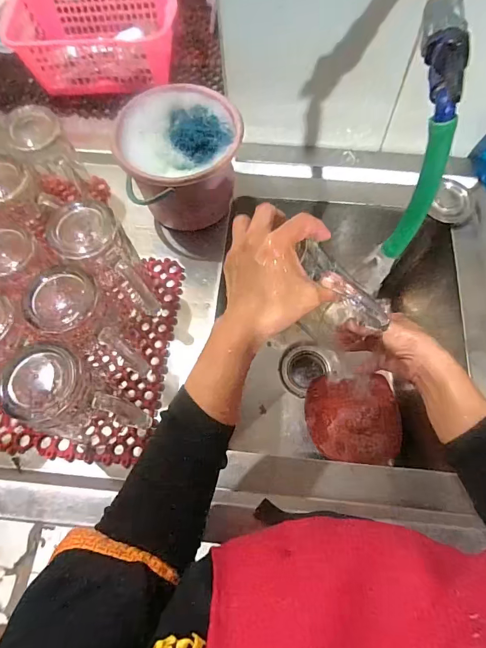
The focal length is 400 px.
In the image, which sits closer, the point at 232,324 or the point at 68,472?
the point at 232,324

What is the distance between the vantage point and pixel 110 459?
1.617 feet

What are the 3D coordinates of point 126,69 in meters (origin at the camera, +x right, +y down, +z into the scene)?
(-0.208, -0.454, 0.707)

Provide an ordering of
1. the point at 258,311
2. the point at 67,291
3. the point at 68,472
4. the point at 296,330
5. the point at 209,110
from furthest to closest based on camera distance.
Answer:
1. the point at 296,330
2. the point at 209,110
3. the point at 68,472
4. the point at 67,291
5. the point at 258,311

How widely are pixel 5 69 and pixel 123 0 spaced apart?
0.27 metres

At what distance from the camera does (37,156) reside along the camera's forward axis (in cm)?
52.7

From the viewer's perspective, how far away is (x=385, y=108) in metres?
0.63

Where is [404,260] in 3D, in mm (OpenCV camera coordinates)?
(290, -113, 708)

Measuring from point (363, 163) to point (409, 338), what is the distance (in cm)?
38.0

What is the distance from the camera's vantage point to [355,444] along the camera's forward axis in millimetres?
724

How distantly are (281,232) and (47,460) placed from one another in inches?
15.85

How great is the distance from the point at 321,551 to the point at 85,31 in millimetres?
967

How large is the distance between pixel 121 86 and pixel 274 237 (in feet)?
1.98

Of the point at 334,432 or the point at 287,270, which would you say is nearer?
the point at 287,270

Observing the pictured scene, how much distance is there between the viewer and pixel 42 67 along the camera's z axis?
695 mm

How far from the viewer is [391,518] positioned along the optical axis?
0.47 meters

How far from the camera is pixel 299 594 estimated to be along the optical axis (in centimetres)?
21.0

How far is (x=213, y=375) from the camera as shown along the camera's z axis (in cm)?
32.6

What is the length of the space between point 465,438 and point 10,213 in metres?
0.60

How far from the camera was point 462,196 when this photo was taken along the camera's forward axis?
0.63m

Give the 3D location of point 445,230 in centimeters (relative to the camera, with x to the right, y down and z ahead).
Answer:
(32.3, -14.8, 62.9)

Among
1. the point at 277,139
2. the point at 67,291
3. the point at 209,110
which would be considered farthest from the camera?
the point at 277,139

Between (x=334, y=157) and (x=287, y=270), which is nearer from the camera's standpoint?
(x=287, y=270)
